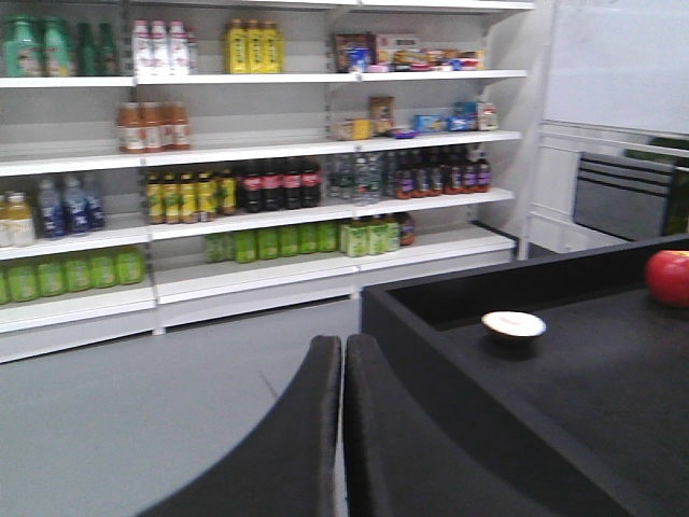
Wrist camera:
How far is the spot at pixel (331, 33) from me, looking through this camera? Relative to the camera, the spot at pixel (331, 33) sits at a depth of 253 centimeters.
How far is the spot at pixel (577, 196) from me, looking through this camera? Relative to the camera, the spot at pixel (577, 196) sits at a depth of 218 centimeters.
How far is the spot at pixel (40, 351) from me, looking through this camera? Relative to the camera, the spot at pixel (40, 351) sits at a depth of 207 centimeters.
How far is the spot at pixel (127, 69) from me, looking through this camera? Relative to the camera, the spot at pixel (127, 69) sits at a depth of 225 centimeters.
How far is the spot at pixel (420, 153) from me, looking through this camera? Relative to the camera, the spot at pixel (420, 153) sits at a depth of 274 centimeters.
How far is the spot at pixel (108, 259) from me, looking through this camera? Relative to the camera, the spot at pixel (108, 259) sits at a depth of 226 centimeters.
